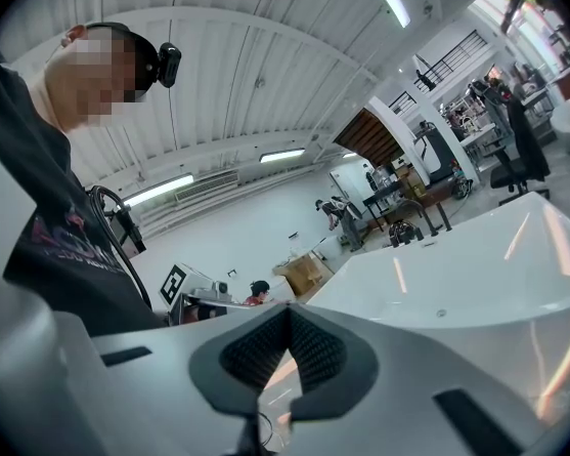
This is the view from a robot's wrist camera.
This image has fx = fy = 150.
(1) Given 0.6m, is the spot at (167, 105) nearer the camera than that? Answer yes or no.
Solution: no
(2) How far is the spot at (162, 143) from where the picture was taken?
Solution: ~1.45m
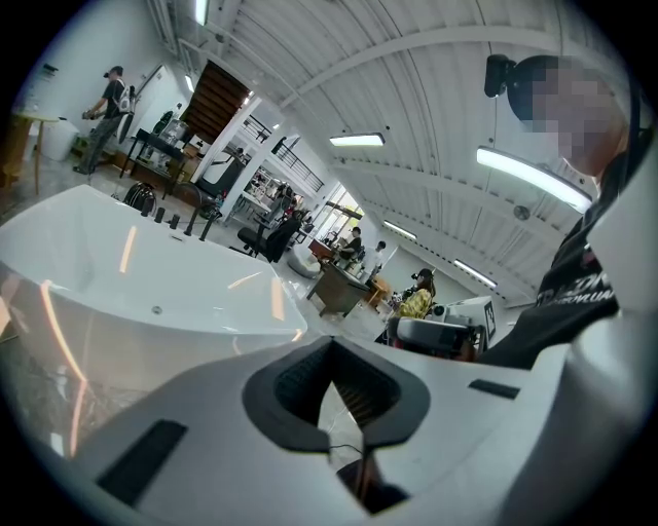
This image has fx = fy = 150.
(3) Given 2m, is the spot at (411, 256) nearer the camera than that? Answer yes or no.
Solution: no
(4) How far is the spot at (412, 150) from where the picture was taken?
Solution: ~1.76m
